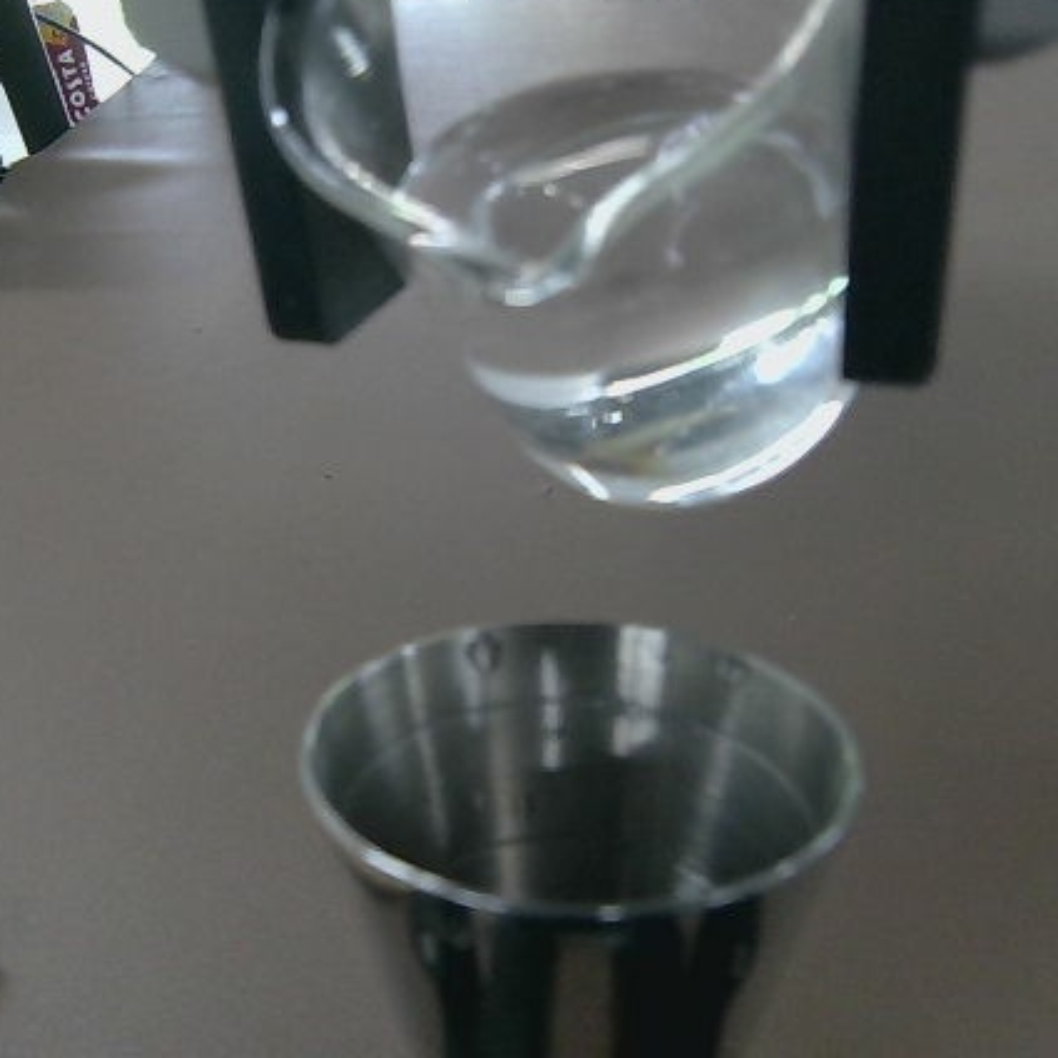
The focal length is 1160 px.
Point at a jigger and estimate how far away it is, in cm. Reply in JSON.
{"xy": [581, 795], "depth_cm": 12.3}
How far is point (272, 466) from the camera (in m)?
0.503
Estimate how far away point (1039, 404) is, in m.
0.468
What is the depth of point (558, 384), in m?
0.100
